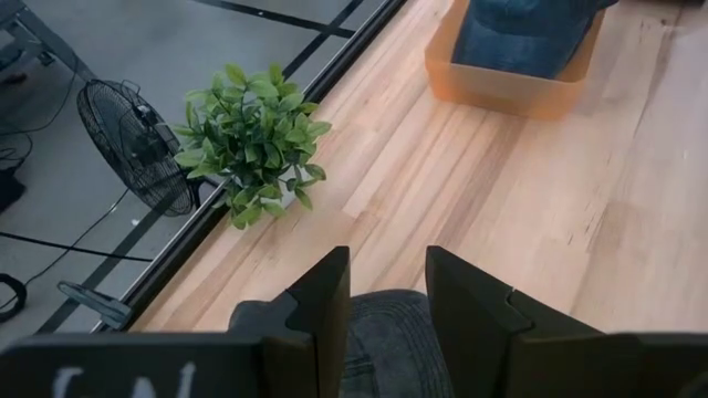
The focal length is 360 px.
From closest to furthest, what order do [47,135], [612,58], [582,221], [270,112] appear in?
[270,112]
[582,221]
[612,58]
[47,135]

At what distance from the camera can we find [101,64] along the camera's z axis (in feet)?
8.047

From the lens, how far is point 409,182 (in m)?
0.432

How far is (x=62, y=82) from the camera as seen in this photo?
7.896 feet

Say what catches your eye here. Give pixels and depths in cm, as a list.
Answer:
- dark cap (382, 336): 30.5 cm

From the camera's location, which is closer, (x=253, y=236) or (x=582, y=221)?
(x=582, y=221)

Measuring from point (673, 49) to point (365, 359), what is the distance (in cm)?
56.2

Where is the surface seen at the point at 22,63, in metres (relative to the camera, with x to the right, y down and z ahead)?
(-2.448, -1.021, 2.601)

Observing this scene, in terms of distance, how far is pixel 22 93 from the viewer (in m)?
2.420

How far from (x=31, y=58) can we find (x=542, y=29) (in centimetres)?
354.1

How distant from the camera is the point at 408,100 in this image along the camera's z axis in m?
0.508

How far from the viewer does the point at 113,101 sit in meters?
1.239

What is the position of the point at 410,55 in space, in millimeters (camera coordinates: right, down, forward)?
(84, -229, 556)

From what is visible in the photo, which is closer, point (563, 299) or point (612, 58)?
point (563, 299)

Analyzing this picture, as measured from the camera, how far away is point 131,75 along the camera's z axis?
7.628 ft

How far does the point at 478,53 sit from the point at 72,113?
2614mm

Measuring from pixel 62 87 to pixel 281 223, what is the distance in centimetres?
281.9

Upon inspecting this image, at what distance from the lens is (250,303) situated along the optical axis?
0.343 metres
